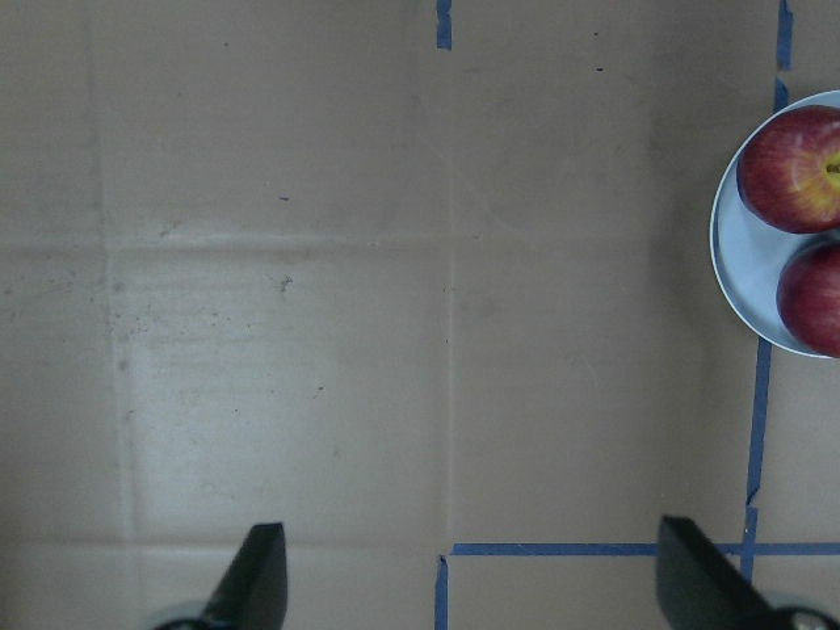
**Work out how far left or right the apple seen at (789, 163) is from the claw.**
Right by 20.3cm.

**tcp to the apple seen at (789, 163) along the approach axis, how far**
21.5cm.

**Up or down, and how much, to bring the fingers in line with the apple seen at (789, 163) in the wrist camera picture?**
Up by 12.7cm.

